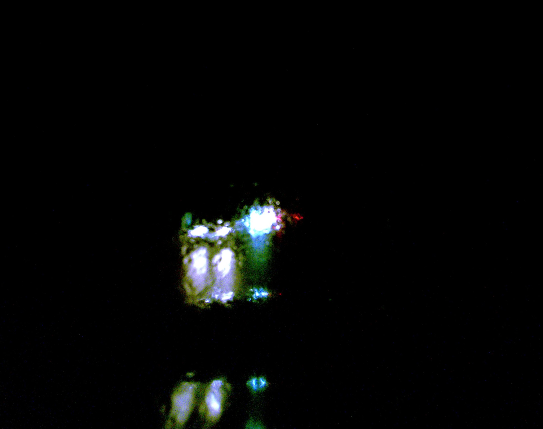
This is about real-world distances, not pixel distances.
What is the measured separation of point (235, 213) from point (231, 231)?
1.08 metres

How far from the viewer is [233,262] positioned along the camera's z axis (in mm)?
6586

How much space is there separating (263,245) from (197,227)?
4.33 m

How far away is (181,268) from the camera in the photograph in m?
5.82

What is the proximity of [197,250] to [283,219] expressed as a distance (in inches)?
595

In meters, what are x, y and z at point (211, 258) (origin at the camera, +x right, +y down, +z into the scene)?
(-3.62, 2.54, 11.55)

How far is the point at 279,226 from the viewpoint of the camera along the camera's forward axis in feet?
82.3

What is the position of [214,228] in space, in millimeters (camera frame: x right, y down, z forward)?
(-3540, 883, 11766)

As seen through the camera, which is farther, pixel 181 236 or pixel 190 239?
pixel 181 236

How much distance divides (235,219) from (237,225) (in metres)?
0.36

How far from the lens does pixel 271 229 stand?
25.0 m

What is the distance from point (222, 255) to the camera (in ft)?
38.3

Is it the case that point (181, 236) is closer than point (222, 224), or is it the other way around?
point (222, 224)

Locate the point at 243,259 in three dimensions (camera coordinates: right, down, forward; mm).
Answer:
(-1073, 1571, 6970)

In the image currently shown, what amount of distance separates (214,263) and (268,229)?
13.8m

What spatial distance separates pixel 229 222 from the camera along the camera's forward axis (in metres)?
12.0

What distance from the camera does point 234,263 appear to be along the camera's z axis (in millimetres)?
6471

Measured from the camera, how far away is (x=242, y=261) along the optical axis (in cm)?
680

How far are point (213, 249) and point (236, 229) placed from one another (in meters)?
1.73

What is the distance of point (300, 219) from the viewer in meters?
50.7
